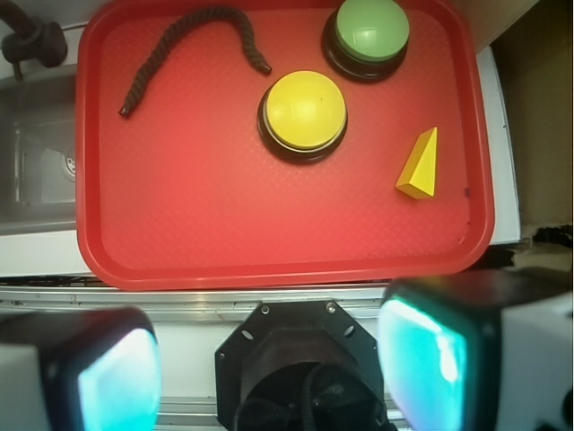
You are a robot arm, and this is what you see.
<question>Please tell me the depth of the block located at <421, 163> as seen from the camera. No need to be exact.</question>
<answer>about 266 mm</answer>
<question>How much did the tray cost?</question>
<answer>The photo can't tell me that.</answer>
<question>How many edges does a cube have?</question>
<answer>A cube has 12 edges.</answer>
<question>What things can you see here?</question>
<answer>I can see a red tray, a dark rope, a yellow button, a green button, a yellow wedge-shaped block, a sink and part of a gripper.</answer>
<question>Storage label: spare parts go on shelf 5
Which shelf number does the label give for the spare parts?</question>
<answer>Shelf 5.</answer>
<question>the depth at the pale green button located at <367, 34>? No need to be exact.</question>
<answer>about 266 mm</answer>
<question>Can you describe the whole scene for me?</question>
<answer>A red tray sits on a white surface next to a grey sink, holding two round buttons, a piece of dark rope and a yellow wedge-shaped block. The gripper's two fingers, with glowing blue-green pads, reach in at the bottom of the view.</answer>
